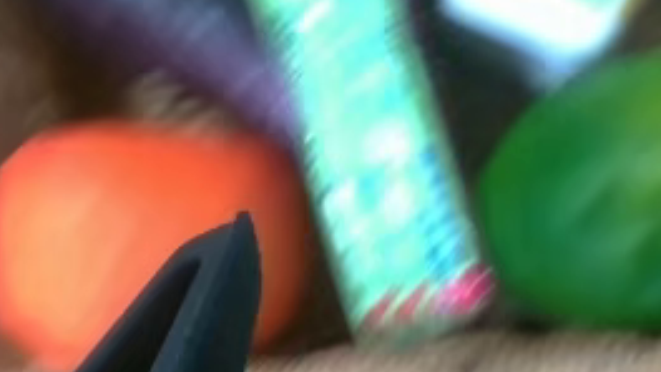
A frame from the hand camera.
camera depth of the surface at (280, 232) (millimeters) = 197
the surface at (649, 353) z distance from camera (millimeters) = 152
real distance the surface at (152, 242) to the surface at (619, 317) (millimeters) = 99
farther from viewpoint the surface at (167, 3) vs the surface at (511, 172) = surface at (167, 3)
